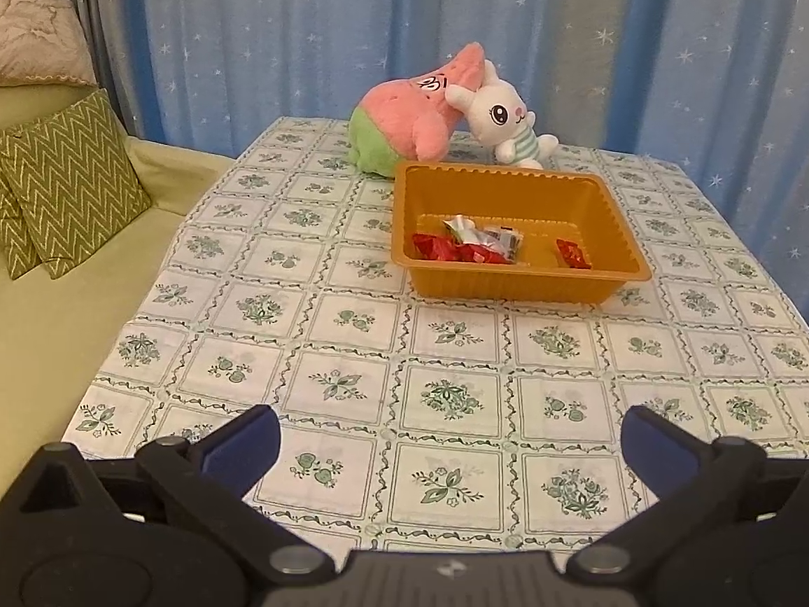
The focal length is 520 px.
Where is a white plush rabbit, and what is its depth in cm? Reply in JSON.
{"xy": [501, 117], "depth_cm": 72.5}
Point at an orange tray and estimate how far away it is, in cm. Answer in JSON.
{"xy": [516, 282], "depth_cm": 52.8}
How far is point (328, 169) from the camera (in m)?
0.759
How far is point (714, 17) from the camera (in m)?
0.798
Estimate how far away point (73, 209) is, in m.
1.001
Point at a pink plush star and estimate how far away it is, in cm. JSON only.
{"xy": [413, 117], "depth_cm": 69.2}
